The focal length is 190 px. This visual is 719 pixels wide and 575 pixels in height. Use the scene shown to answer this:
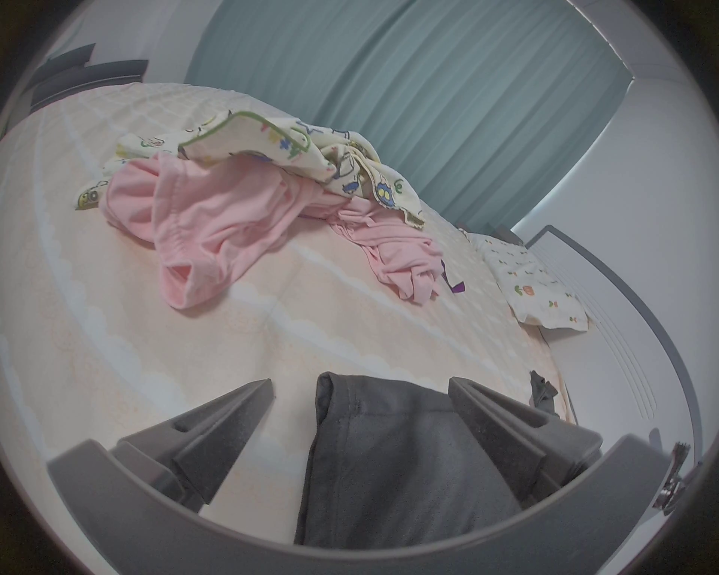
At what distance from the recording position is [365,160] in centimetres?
20.1

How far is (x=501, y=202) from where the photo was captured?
45.50 inches

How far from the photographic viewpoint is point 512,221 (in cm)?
122.3

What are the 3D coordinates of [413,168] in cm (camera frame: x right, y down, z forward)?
(37.1, -80.7, 116.0)

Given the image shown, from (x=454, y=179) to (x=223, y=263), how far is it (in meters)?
1.47

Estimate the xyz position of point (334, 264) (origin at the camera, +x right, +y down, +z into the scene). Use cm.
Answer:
(-2.4, -2.3, 19.3)

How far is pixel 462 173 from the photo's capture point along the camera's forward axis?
110.3 centimetres

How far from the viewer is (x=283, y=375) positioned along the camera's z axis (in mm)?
102

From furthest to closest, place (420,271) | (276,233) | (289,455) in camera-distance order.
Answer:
(420,271)
(276,233)
(289,455)

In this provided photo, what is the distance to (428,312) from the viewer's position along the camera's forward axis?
23.8 centimetres

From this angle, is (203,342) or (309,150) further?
(309,150)

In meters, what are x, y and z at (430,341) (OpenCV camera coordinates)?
(0.079, 0.059, 0.202)

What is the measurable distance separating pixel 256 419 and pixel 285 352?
44 mm

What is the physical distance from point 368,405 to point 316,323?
0.217ft

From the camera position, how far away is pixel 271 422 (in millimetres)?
82

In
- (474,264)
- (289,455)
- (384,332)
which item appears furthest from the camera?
(474,264)

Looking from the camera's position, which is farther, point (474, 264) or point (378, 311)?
point (474, 264)

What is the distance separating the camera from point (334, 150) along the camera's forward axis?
0.550 feet

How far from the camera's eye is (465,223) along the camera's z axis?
133.2 centimetres

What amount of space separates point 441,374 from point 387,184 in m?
0.23

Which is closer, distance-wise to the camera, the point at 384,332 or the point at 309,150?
the point at 309,150

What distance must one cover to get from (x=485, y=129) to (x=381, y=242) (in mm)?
1396

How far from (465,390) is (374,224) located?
8.01 inches
